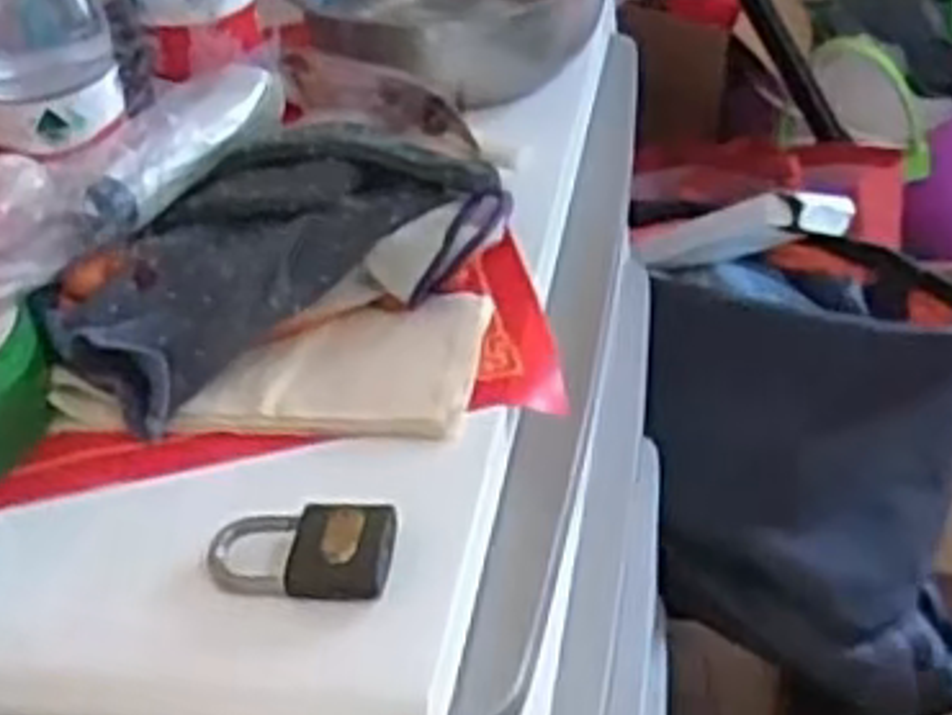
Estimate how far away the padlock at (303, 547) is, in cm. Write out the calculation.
Edges: (205, 555), (393, 555)
Real size ~ 6.9 cm
Apparent size = 393 - 205 = 188 px
Focal length ~ 1450 px
Depth = focal length * real size / apparent size = 1450 * 6.9 / 188 = 53.2 cm
